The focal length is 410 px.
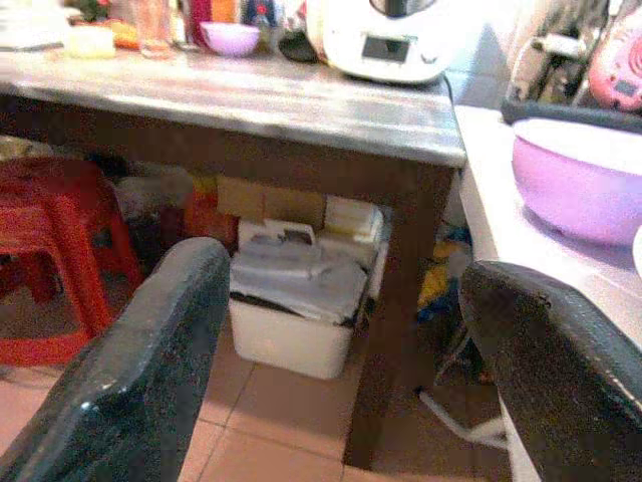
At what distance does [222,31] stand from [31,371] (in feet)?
3.058

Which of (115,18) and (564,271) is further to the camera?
(115,18)

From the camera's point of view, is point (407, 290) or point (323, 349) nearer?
point (407, 290)

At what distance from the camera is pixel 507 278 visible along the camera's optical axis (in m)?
0.088

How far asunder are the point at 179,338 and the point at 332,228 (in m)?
1.065

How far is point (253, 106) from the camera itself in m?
0.549

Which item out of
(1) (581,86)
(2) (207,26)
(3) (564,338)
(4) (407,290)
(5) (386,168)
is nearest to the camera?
(3) (564,338)

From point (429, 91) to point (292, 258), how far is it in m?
0.495

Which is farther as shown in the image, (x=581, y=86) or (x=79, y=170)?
(x=79, y=170)

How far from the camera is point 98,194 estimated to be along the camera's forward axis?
0.892 m

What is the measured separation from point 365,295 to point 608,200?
31.46 inches

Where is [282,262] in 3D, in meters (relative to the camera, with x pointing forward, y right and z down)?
(0.998, -0.107, 0.060)

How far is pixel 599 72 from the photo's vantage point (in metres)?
0.658

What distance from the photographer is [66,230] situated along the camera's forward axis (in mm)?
833

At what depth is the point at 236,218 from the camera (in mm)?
1177

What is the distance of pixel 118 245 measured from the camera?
1.024 metres

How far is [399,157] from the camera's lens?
483 millimetres

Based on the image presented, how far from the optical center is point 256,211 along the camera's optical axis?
43.94 inches

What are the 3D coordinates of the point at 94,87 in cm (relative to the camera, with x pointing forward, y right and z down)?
(56.9, -32.5, -21.1)

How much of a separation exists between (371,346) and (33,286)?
1.019 metres

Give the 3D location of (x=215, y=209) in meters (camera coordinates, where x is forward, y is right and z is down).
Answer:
(1.179, -0.320, -0.083)

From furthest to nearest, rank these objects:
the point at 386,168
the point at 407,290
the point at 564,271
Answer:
the point at 407,290
the point at 386,168
the point at 564,271

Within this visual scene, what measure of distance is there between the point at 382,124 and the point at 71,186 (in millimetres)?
698
